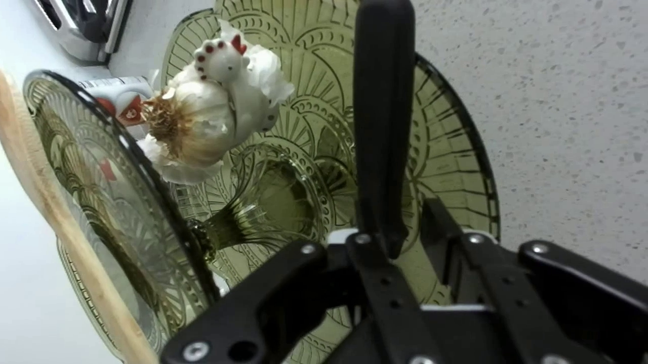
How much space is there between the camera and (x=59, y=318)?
1.853 ft

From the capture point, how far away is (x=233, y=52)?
20.4 cm

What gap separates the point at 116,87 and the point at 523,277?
0.603 metres

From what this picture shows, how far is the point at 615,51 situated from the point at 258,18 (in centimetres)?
21.8

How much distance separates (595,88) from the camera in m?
0.232

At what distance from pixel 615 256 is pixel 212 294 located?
0.262m

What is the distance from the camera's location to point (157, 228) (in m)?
0.145

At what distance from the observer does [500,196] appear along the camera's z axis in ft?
0.940

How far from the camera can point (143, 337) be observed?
171 millimetres

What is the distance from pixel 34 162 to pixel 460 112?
0.213 m

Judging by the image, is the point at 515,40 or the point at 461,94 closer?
the point at 515,40

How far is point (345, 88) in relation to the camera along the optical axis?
0.706 ft

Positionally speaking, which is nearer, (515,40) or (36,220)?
(515,40)

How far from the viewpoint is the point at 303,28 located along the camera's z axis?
0.220 m

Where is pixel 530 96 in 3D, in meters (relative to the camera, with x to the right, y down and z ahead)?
(0.140, -0.060, 0.255)

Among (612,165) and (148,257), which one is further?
(612,165)

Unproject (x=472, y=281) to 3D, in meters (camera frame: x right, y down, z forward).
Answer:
(0.043, 0.029, 0.109)
